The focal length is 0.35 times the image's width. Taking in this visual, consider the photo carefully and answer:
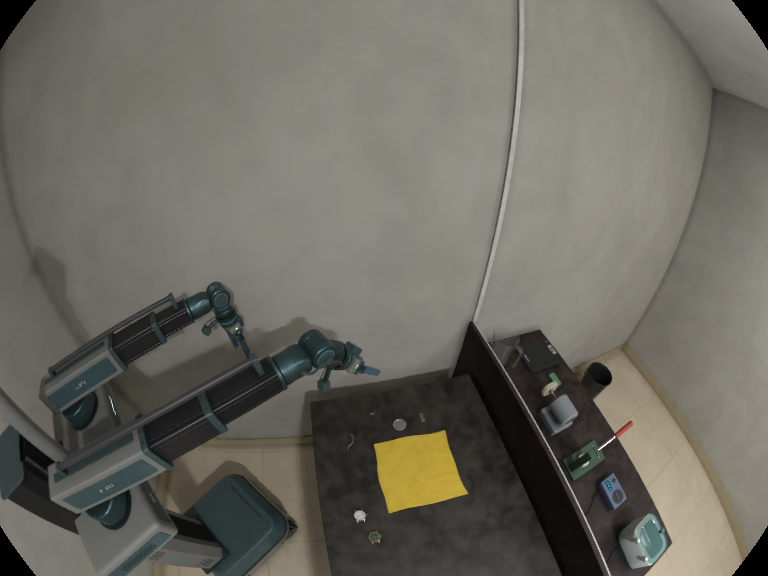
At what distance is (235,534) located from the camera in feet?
2.561

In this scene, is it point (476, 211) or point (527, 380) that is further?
point (527, 380)

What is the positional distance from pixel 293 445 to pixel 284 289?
121.3cm

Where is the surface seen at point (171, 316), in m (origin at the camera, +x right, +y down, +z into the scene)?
(-0.565, 0.076, 0.568)

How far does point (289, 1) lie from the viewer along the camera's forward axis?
1.183 feet

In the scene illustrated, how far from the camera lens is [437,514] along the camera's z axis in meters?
0.630

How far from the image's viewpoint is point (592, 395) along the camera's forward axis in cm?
156.3

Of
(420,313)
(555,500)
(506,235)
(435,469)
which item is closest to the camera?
(555,500)

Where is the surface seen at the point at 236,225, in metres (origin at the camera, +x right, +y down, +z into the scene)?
(-0.418, -0.177, 0.681)

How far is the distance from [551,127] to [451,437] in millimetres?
1137

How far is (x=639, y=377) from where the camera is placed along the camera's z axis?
172.9 cm

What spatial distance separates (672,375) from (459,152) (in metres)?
2.778

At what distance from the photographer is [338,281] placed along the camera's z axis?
86.7 centimetres

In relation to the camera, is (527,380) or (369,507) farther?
(527,380)

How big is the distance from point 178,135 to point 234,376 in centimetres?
62.1

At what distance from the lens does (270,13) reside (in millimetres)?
370

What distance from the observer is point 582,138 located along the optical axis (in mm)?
714

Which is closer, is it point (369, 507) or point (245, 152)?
point (245, 152)

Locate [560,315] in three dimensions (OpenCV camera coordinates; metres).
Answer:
(0.986, 0.154, 1.297)

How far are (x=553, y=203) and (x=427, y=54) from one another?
693 mm

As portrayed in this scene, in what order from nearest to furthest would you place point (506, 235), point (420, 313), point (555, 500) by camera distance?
point (555, 500)
point (506, 235)
point (420, 313)

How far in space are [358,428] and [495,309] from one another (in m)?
0.748

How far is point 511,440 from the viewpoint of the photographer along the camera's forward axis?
0.805 m
